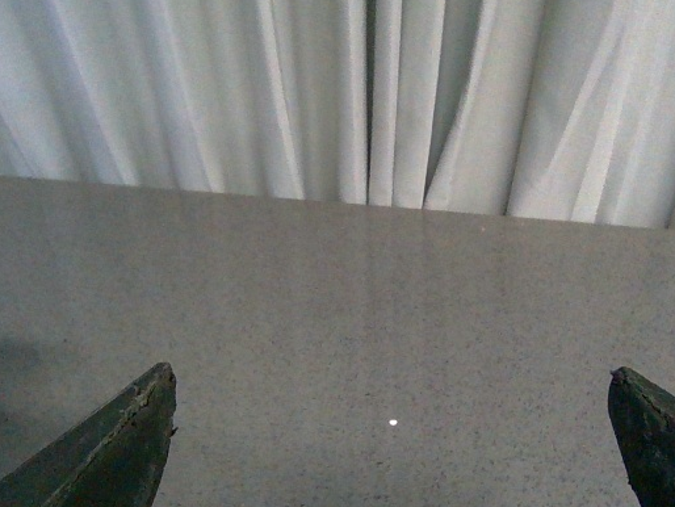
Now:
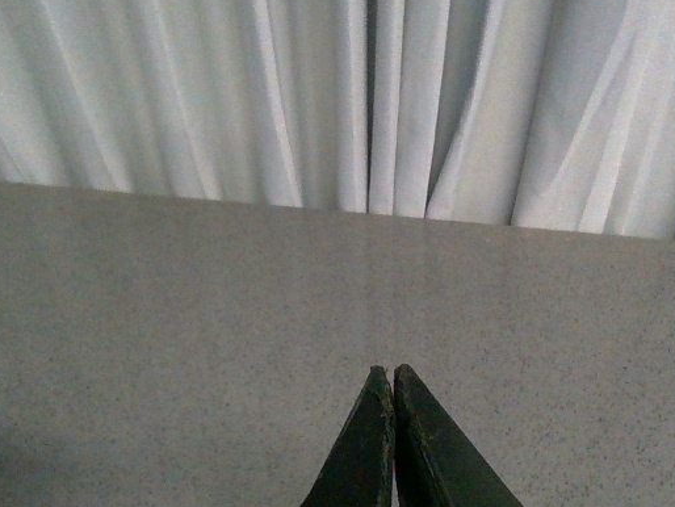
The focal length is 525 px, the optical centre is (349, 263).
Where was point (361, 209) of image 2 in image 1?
[361, 201]
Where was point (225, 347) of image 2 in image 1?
[231, 328]
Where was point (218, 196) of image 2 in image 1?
[222, 189]
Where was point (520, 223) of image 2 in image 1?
[515, 214]
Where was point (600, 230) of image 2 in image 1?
[592, 219]
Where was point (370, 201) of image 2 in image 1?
[370, 193]
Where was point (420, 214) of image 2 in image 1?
[418, 205]
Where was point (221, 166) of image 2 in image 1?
[225, 160]
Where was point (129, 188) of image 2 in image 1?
[136, 182]
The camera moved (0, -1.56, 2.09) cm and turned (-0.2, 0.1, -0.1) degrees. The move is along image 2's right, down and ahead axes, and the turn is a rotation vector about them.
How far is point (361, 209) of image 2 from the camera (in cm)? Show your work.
Same point in image 1: (361, 201)
Lens distortion: small
Corrected for the turn = (361, 201) rotated by (0.2, -0.1, 0.1) degrees = (360, 199)
Shift in y = 199 − 209 = -10 px
Pixels from centre = 199 − 263 = -64 px
Depth = (focal length × move down − pixels from centre × move ahead) ÷ shift = (525 × (-1.56) − (-64) × 2.09) ÷ (-10) = (-819 − (-133.76)) ÷ (-10) = -685.24 ÷ (-10) = 68.5 cm
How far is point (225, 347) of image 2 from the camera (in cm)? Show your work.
Same point in image 1: (231, 328)
Lens distortion: small
Corrected for the turn = (231, 328) rotated by (0.2, -0.1, 0.1) degrees = (230, 326)
Shift in y = 326 − 347 = -21 px
Pixels from centre = 326 − 263 = 63 px
Depth = (focal length × move down − pixels from centre × move ahead) ÷ shift = (525 × (-1.56) − 63 × 2.09) ÷ (-21) = (-819 − 131.67) ÷ (-21) = -950.67 ÷ (-21) = 45.3 cm
